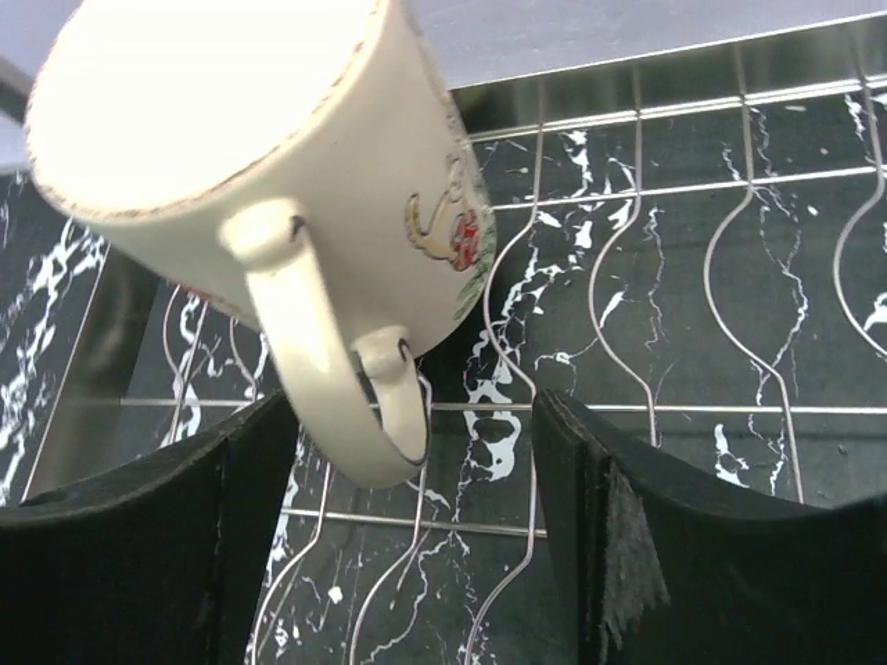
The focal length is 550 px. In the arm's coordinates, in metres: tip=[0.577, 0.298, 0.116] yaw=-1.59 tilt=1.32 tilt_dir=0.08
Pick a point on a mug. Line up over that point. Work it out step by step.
Mug: at (269, 151)
Spot straight below the gripper: (414, 398)
Offset right in the picture ~ -0.007 m
Offset up in the picture ~ 0.032 m
Picture right, in the arm's axes = (cos(yaw), sin(yaw)) = (cos(-1.59), sin(-1.59)) = (-0.019, -1.000)
Picture up, in the arm's axes = (-sin(yaw), cos(yaw)) = (1.000, -0.019)
Move = offset right * picture right + offset up * picture up = -0.007 * (-0.019, -1.000) + 0.032 * (1.000, -0.019) = (0.032, 0.006) m
Goal = tip + move = (0.577, 0.298) + (0.032, 0.006) = (0.609, 0.304) m
Distance to move = sqrt(0.032**2 + 0.006**2) = 0.033 m
Lined up before moving (within 0.02 m)? 0.033 >= 0.02, so no
